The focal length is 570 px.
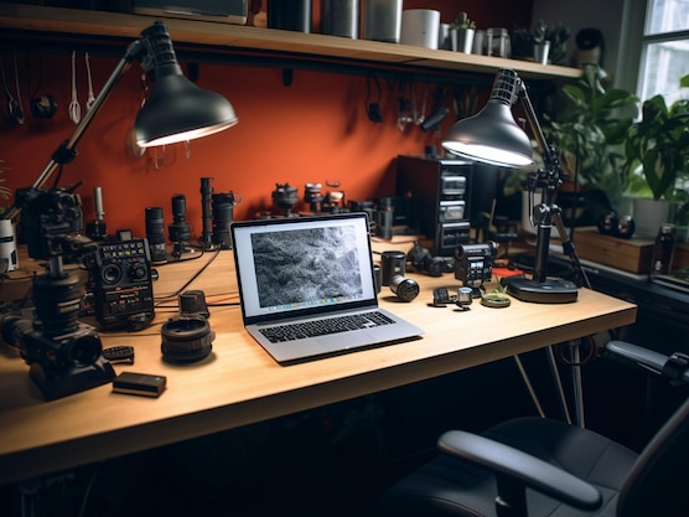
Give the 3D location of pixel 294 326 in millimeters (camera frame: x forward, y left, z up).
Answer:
(1603, 140, -191)

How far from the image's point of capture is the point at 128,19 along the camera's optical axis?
63.5 inches

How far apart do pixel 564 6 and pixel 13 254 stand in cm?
261

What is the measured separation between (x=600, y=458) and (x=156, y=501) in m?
1.42

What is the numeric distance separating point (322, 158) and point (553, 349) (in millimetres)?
1220

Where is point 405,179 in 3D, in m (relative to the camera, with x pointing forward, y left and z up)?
(2.55, -0.27, 0.35)

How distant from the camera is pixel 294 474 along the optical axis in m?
2.15

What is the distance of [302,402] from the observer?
1.29m

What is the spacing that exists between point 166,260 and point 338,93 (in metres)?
1.05

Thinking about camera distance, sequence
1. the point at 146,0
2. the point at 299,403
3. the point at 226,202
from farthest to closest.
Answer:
1. the point at 226,202
2. the point at 146,0
3. the point at 299,403

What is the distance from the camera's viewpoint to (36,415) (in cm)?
115

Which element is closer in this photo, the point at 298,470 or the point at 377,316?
the point at 377,316

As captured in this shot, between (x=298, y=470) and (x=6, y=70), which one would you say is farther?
(x=298, y=470)

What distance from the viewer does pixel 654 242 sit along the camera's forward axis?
2.18 metres

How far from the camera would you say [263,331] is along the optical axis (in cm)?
157

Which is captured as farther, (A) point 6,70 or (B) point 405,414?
(B) point 405,414

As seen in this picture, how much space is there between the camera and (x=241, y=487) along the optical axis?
2033 millimetres

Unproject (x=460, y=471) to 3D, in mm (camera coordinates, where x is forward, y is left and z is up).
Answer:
(1310, -266, -489)

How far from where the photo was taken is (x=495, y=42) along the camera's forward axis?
236cm

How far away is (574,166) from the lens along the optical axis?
8.07 feet

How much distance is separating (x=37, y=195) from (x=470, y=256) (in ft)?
4.40

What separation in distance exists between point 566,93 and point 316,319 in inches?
64.5

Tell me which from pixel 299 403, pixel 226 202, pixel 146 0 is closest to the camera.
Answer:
pixel 299 403
